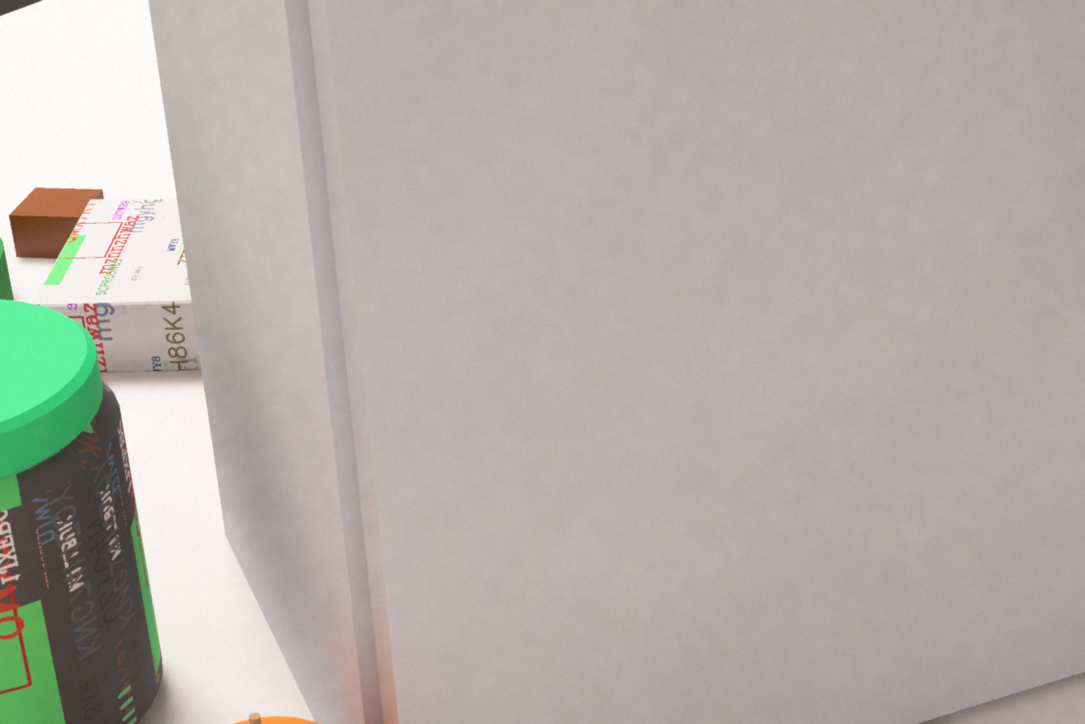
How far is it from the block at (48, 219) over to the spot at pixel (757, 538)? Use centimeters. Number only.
41.9

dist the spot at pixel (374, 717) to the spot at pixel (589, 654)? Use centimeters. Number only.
5.3

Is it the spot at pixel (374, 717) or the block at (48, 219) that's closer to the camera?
spot at pixel (374, 717)

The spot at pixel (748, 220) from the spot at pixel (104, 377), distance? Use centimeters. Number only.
34.7

